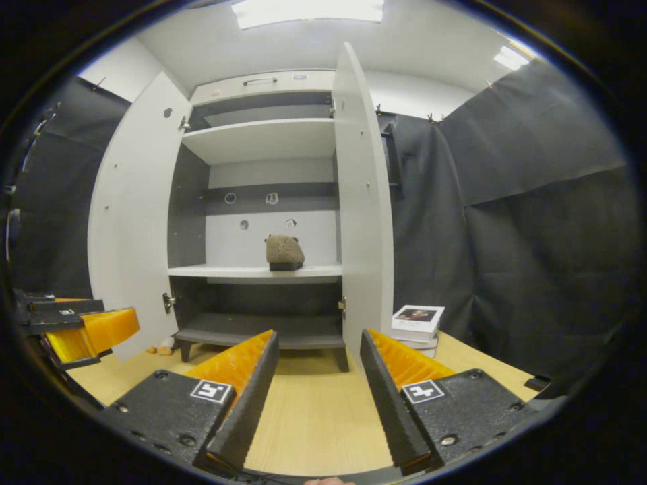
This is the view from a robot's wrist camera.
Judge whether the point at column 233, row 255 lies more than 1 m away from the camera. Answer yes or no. no
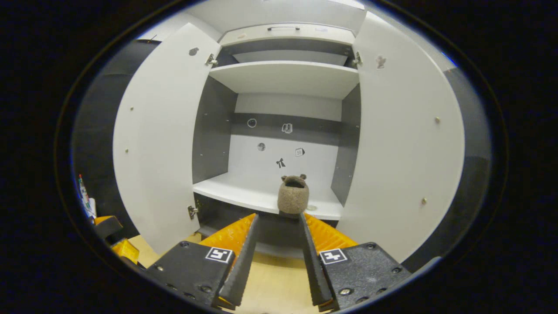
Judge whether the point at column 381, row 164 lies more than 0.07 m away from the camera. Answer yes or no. yes
